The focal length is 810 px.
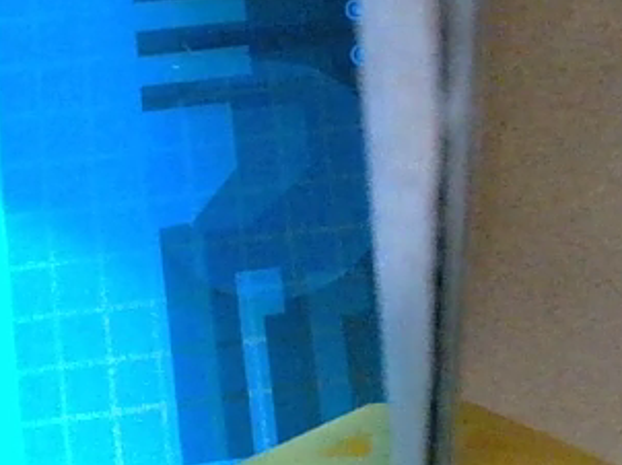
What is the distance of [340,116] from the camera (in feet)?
2.033

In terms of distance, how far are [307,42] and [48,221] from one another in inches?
9.24

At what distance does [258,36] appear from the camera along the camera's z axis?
62.3 cm

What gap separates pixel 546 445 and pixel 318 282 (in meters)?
0.538

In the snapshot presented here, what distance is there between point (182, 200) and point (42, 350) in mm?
146

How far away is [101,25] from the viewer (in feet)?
2.055

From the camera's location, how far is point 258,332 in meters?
0.617

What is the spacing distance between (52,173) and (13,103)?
0.201 ft

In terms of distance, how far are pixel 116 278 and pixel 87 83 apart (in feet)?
0.489

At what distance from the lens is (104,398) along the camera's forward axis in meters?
0.618

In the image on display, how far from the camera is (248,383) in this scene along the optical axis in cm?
61.6

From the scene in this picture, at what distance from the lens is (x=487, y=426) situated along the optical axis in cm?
8.3

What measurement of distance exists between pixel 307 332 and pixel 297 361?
22 millimetres

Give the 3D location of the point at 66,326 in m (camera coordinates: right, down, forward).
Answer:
(-0.176, 0.067, 0.620)

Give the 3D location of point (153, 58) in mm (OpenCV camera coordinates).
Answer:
(-120, -134, 624)

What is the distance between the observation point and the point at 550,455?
3.01 inches

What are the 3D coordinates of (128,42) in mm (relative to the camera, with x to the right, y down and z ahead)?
(-139, -146, 626)

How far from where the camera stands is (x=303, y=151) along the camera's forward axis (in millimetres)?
620
